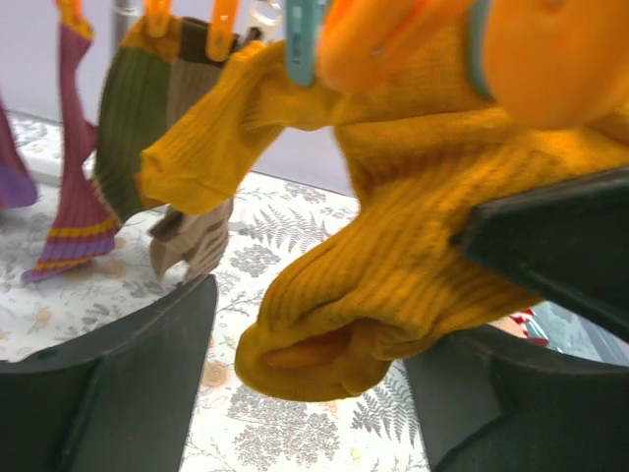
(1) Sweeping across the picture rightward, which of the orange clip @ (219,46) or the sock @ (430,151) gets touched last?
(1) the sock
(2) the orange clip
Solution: (1)
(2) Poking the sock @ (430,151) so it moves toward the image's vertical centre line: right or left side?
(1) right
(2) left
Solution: (1)
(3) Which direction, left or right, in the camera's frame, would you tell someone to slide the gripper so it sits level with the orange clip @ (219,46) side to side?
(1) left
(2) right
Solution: (1)
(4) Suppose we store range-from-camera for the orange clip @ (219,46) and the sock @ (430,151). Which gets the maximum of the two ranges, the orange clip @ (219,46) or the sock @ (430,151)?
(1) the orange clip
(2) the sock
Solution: (1)
